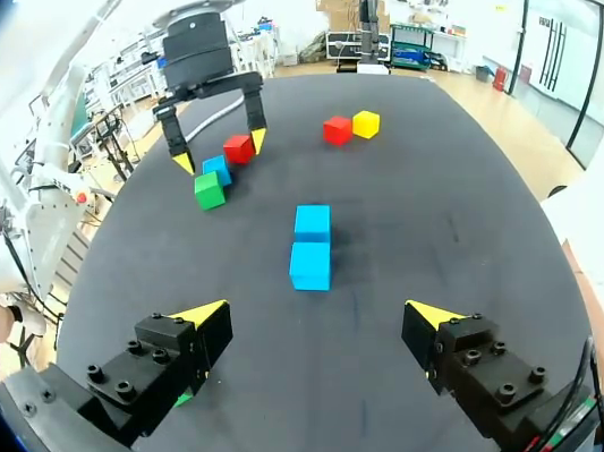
Let's figure out how wide the blue cube at pixel (x=309, y=271) is. Round it. Answer: 0.03 m
i need the depth for the yellow cube at pixel (x=367, y=121)
Round it. Answer: 0.33 m
I'd like the distance from the camera to the red cube at pixel (x=337, y=129). Round it. Answer: 0.32 m
How far away does the green cube at pixel (x=209, y=189) sit from the point where this was shot? Round it. Answer: 0.25 m
